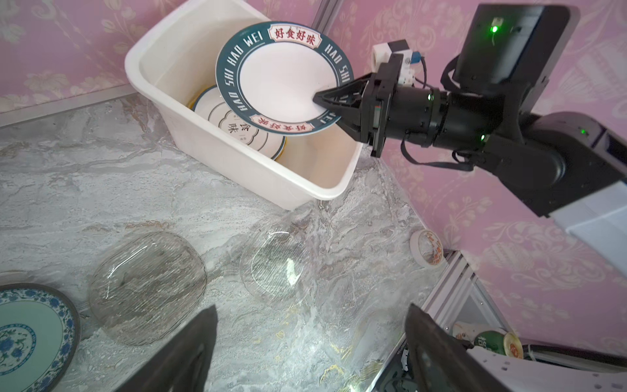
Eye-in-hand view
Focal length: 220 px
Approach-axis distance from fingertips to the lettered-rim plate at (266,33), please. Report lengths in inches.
Close to 12.2 in.

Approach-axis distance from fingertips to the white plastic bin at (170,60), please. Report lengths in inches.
Close to 12.6 in.

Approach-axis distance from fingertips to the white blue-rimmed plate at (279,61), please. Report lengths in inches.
Close to 11.6 in.

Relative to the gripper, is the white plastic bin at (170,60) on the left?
Yes

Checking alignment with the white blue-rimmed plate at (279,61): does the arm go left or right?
Left, that's it.

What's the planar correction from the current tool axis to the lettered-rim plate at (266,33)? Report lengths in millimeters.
In the end effector's frame, pointing the fingers straight at the lettered-rim plate at (266,33) calls for a shift of 58 mm to the left and 136 mm up.

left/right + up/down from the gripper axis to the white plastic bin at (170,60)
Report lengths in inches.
To line the gripper up with the white plastic bin at (170,60) in its own frame, it should move 8.1 in to the left and 4.1 in up.

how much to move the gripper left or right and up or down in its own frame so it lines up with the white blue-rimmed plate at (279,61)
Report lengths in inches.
Go 1.6 in to the left and 4.0 in up.

